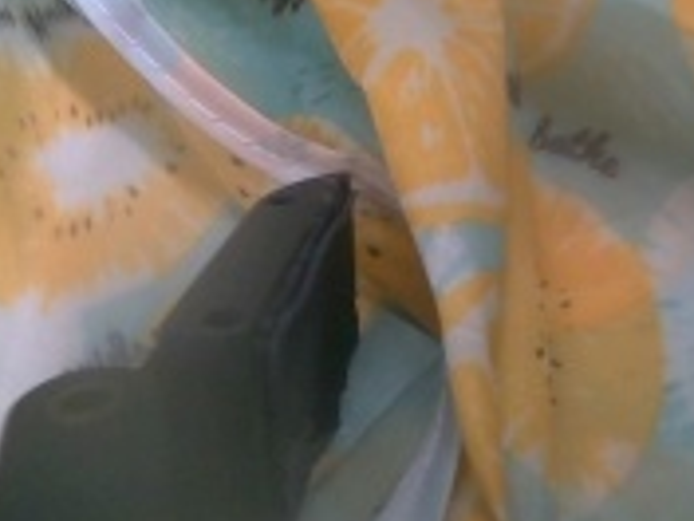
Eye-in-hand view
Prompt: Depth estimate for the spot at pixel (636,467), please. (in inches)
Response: 3.2

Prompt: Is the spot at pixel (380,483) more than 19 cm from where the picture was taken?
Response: No

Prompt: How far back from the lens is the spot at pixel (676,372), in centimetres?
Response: 8.4

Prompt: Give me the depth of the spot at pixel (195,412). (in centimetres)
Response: 7.1

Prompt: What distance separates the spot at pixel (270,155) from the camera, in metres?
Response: 0.103

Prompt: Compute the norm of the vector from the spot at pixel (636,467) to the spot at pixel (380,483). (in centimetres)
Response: 2.5

